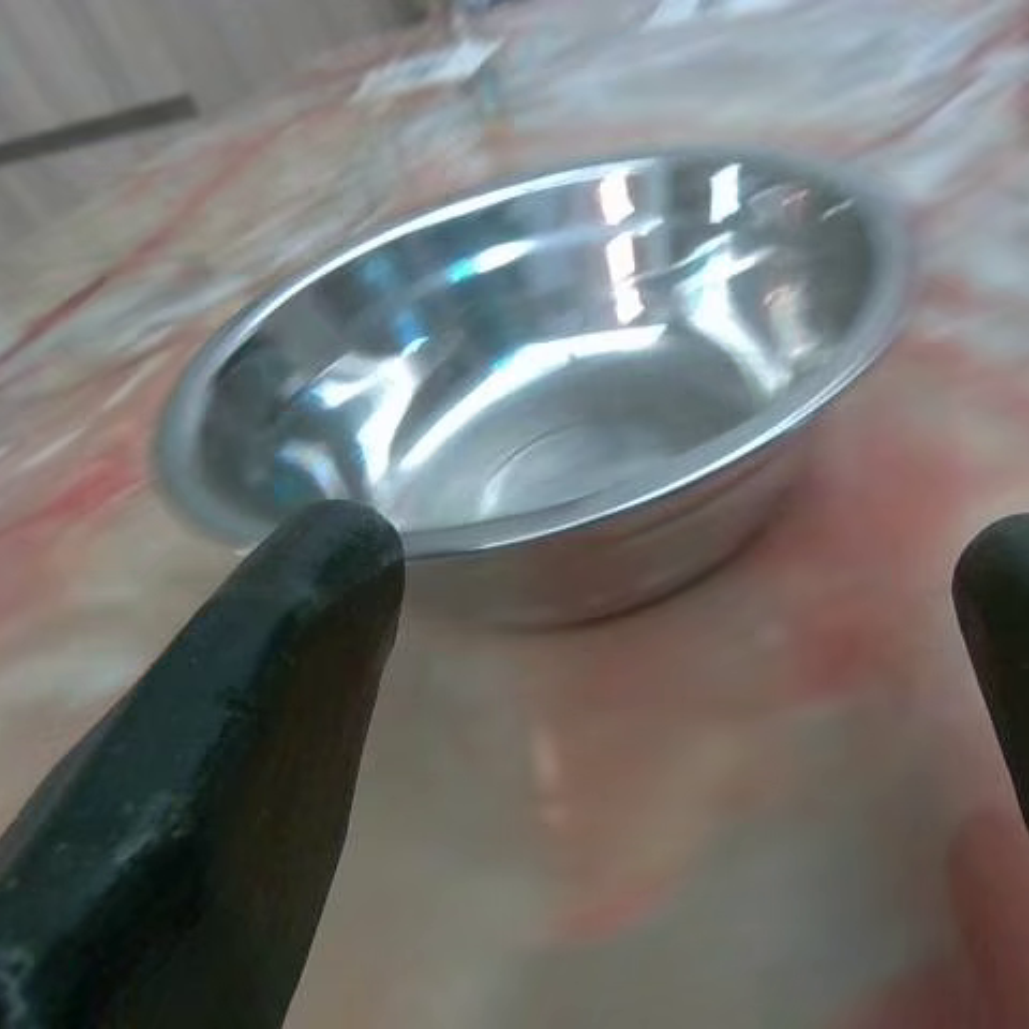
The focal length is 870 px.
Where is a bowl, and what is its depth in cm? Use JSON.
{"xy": [556, 363], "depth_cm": 19.5}
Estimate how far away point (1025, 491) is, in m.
0.146
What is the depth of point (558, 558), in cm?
12.9
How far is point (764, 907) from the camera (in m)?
0.105
